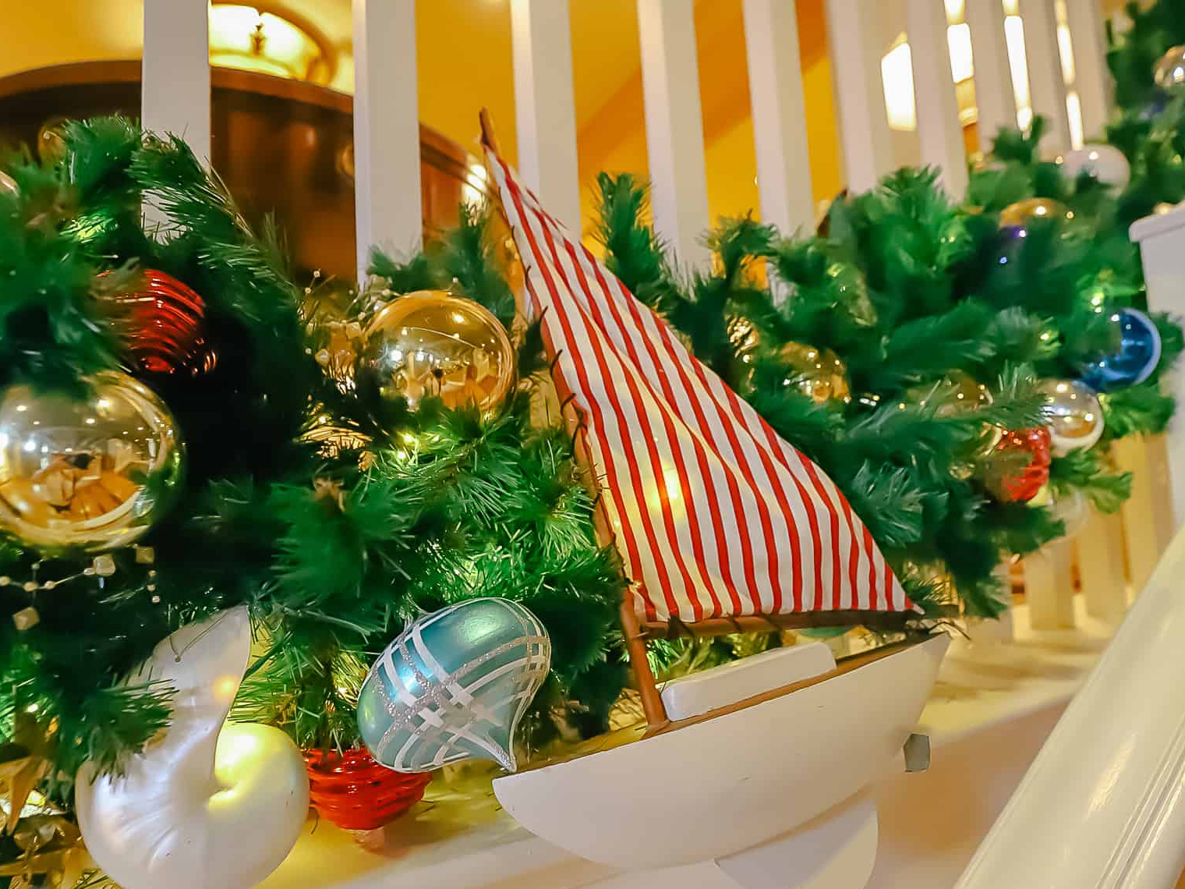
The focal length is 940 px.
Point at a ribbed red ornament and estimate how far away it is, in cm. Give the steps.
Position in the image: (359, 788)
Endpoints: (309, 779), (419, 800)
Apparent span = sqrt((419 - 309)**2 + (800 - 779)**2) = 112 px
Actual span ~ 6.0 cm
Depth = focal length * actual span / apparent span = 940 * 6.0 / 112 = 50.4 cm
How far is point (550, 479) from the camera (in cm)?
52.9
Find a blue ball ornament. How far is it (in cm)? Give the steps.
Position in the image: (454, 686)
Endpoints: (369, 749), (540, 621)
Apparent span = sqrt((540 - 369)**2 + (749 - 621)**2) = 214 px
Actual span ~ 9.3 cm
Depth = focal length * actual span / apparent span = 940 * 9.3 / 214 = 40.9 cm
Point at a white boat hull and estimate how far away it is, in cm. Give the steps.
Position in the image: (730, 770)
Endpoints: (536, 834), (928, 695)
Apparent span = sqrt((928 - 536)**2 + (834 - 695)**2) = 416 px
Actual span ~ 19.3 cm
Depth = focal length * actual span / apparent span = 940 * 19.3 / 416 = 43.6 cm
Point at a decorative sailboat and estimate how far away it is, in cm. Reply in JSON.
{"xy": [712, 579], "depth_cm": 49.5}
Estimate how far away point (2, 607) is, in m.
0.388
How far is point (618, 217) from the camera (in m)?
0.668
